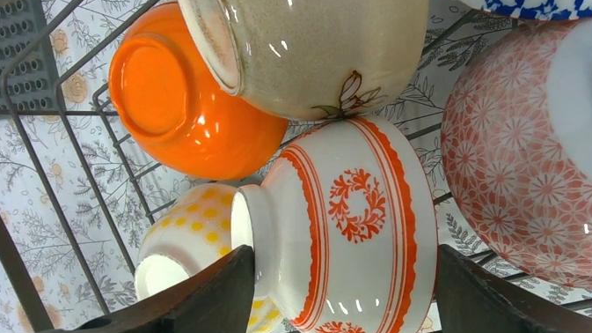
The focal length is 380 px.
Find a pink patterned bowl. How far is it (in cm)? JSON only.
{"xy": [580, 132], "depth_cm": 11.5}
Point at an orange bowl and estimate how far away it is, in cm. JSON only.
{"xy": [201, 131], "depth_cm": 21.0}
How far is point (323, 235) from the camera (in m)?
0.138
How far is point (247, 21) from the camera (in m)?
0.127
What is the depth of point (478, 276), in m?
0.107
